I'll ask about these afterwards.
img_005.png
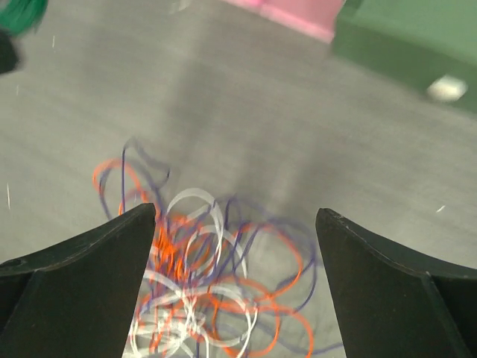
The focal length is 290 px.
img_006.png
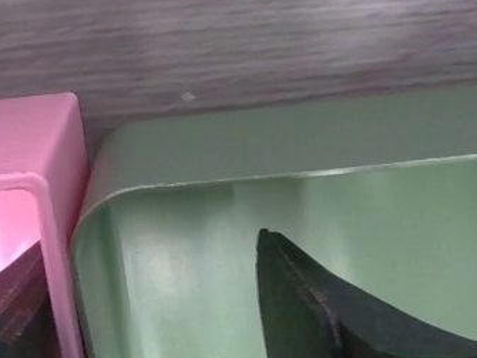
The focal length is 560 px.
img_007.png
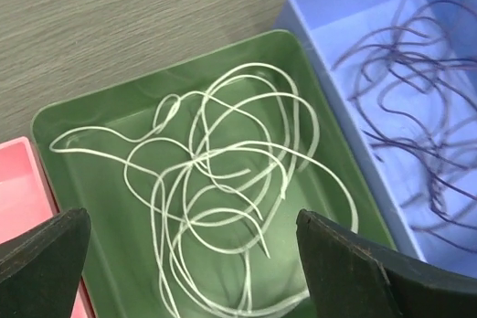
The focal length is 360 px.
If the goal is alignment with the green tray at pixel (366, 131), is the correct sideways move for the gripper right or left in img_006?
Right
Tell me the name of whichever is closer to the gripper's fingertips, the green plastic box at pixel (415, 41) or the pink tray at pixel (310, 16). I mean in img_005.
The green plastic box
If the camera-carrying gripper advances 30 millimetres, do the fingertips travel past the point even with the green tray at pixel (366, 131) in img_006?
Yes
